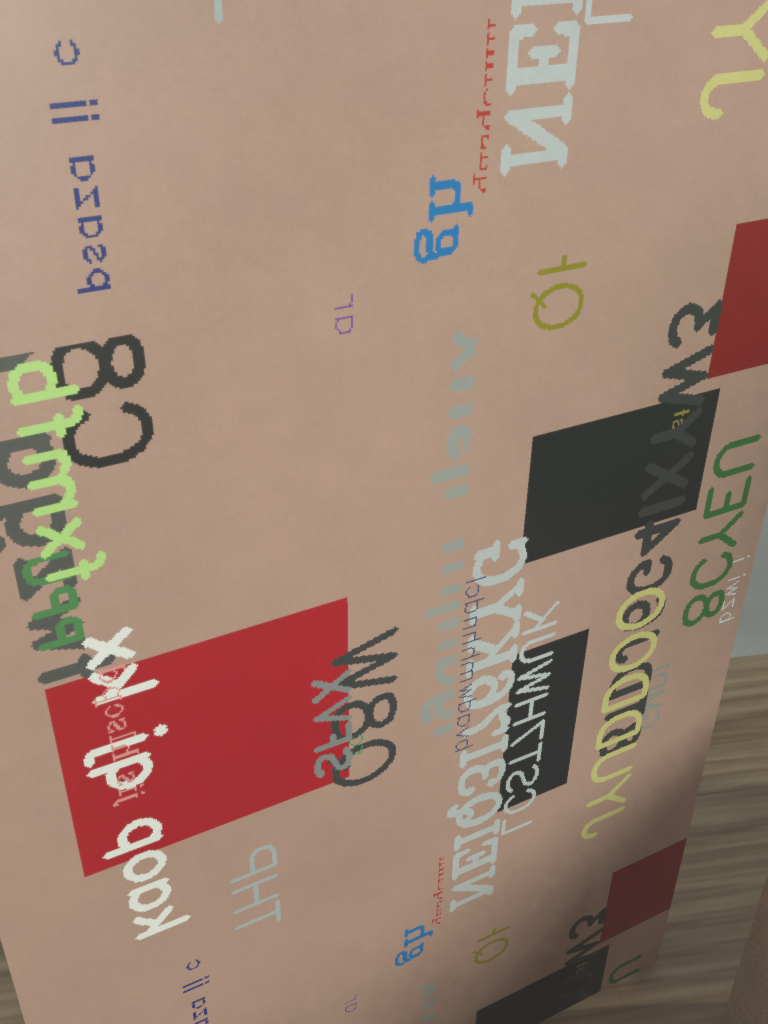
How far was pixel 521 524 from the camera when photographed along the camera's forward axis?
0.217 m

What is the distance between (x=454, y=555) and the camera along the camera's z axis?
21.2cm

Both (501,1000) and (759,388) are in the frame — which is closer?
(759,388)

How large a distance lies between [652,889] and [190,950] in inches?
6.00

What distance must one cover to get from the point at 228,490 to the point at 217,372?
22 mm

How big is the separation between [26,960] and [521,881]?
0.130 meters

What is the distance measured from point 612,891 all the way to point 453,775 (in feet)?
0.311

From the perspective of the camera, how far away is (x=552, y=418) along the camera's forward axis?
206 mm

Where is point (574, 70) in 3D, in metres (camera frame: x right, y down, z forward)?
(0.030, -0.070, 0.171)

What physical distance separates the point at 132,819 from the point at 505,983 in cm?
15.2

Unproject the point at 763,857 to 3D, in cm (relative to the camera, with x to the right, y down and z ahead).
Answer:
(13.6, 12.4, 38.5)

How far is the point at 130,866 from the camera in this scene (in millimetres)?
212

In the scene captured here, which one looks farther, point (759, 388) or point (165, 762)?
point (759, 388)

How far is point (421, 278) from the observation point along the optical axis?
17.7 cm

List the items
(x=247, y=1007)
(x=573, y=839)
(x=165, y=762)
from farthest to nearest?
(x=573, y=839) > (x=247, y=1007) > (x=165, y=762)

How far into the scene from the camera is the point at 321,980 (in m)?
0.263

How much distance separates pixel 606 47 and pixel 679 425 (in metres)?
0.082

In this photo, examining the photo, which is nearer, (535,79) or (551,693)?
(535,79)

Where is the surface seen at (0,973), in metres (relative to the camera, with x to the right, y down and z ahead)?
(-0.123, 0.148, 0.343)

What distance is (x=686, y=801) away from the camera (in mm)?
305

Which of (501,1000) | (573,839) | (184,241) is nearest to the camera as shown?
(184,241)

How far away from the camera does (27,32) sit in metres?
0.132

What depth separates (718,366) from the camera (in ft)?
0.727
